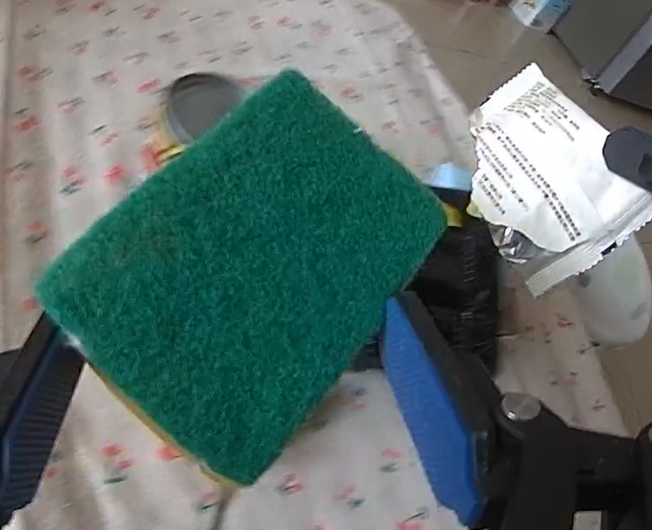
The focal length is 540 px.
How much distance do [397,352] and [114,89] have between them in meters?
0.272

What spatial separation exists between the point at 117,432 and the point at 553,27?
196.1 centimetres

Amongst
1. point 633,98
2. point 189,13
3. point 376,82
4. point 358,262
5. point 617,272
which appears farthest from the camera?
point 633,98

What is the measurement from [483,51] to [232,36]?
3.809 feet

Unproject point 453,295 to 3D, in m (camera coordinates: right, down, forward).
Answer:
(0.066, 0.017, 0.274)

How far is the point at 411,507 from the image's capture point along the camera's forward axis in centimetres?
26.8

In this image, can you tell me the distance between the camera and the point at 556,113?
227mm

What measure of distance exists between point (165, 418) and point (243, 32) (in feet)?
1.198

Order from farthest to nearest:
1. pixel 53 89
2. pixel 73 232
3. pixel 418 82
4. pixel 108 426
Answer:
pixel 418 82 → pixel 53 89 → pixel 73 232 → pixel 108 426

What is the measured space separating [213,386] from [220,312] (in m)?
0.014

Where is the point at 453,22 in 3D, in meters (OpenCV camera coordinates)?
(0.371, -0.644, 1.354)

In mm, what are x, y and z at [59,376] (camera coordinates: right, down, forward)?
(-47, 22, 88)

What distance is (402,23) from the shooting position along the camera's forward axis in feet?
1.725

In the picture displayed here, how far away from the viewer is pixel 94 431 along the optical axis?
21.4 cm

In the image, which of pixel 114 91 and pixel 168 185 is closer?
pixel 168 185

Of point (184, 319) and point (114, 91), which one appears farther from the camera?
point (114, 91)

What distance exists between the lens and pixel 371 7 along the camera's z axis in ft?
1.661

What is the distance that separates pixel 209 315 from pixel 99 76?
27.0 cm

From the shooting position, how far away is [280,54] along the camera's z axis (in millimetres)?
394

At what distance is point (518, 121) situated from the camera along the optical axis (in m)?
0.234

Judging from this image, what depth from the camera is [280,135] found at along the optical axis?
115 millimetres

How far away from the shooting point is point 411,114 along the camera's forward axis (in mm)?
433
